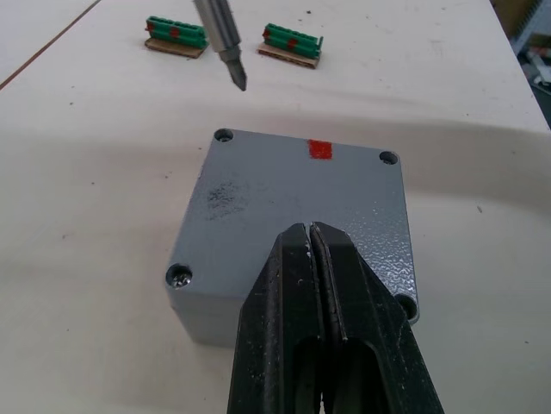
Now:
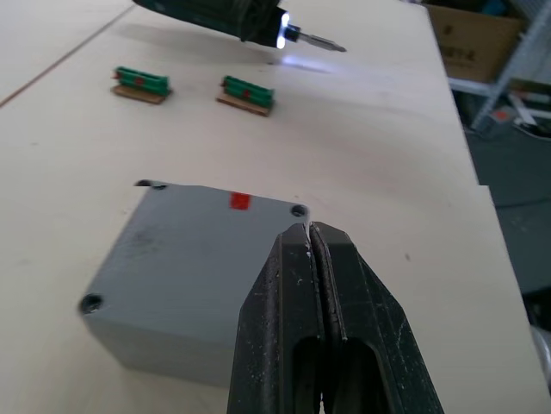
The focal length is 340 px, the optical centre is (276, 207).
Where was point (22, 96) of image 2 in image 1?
[47, 52]
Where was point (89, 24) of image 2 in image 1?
out of view
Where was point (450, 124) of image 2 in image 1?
[511, 73]
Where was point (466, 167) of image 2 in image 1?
[535, 118]
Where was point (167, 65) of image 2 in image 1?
[198, 17]
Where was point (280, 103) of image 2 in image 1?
[326, 53]
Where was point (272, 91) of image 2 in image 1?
[320, 40]
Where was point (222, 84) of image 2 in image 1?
[264, 34]
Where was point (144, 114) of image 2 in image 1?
[182, 69]
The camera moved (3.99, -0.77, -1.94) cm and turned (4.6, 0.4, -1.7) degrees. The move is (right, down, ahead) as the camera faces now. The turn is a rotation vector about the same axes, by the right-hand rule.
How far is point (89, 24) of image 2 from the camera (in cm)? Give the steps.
In image 1: out of view, so can't triangulate
Depth by eye ≈ 36.3 cm
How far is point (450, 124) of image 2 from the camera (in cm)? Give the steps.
In image 1: (511, 73)
Lens distortion: small
Corrected for the turn = (511, 73) rotated by (-4.6, -0.4, 1.7) degrees = (505, 111)
Shift in x = 505 − 450 = 55 px
Pixels from centre = 505 − 276 = 229 px
Depth = (focal length × move right − pixels from centre × move ahead) / shift = (340 × 3.99 − 229 × (-1.94)) / 55 = (1356.6 − (-444.26)) / 55 = 1800.86 / 55 = 32.7 cm
